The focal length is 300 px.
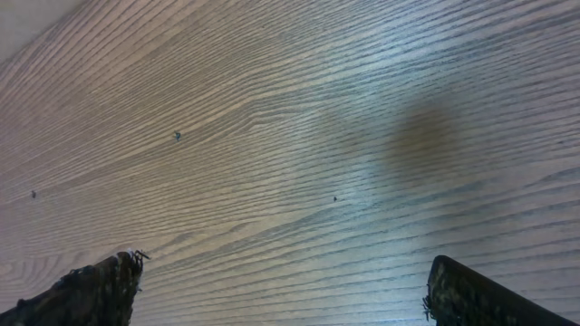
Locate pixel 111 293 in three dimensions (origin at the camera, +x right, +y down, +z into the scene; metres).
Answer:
(-0.047, 0.035, 0.077)

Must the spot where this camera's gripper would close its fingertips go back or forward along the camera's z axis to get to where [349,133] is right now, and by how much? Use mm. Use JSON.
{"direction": "forward", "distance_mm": 128}

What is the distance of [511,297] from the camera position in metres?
0.065

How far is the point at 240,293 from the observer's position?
0.293 m

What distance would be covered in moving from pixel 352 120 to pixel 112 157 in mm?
264

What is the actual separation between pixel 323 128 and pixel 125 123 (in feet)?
0.698

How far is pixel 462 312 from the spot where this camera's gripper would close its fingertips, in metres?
0.050

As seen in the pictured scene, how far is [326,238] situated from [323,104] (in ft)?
0.362

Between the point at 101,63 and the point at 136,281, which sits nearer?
the point at 136,281

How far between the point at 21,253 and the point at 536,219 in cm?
62.1

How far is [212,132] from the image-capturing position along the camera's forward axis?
0.268m

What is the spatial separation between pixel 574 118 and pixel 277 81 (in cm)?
19.2

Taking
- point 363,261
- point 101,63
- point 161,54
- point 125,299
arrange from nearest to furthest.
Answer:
point 125,299
point 363,261
point 161,54
point 101,63

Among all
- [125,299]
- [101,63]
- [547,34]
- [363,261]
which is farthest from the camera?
[101,63]

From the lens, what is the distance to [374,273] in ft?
0.775

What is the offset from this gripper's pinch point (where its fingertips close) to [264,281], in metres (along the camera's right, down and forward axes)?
(-0.022, 0.079, 0.184)

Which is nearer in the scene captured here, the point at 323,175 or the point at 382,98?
the point at 382,98

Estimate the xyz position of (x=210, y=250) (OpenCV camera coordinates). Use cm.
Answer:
(-7.7, 9.0, 29.6)

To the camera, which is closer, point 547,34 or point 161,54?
point 547,34

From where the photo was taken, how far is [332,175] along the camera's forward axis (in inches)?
9.21

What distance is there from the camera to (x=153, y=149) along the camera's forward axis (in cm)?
29.9

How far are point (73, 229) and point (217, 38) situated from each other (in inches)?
12.48

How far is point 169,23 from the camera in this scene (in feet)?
0.865

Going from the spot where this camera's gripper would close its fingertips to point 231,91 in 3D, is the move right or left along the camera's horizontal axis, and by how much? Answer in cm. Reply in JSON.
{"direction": "left", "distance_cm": 4.8}

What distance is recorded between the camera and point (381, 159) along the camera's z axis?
0.217 metres

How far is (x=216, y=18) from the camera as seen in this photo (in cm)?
24.6

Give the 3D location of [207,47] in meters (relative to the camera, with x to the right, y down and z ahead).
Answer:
(-0.070, -0.099, 0.254)
